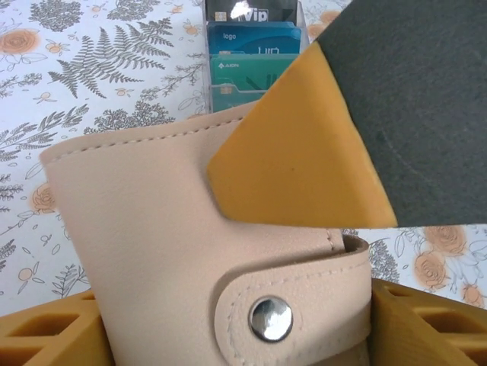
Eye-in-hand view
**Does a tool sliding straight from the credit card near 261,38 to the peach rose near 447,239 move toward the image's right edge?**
yes

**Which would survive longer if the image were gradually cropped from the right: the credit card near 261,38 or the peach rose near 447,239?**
the credit card

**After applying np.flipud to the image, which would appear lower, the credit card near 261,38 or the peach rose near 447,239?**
the credit card

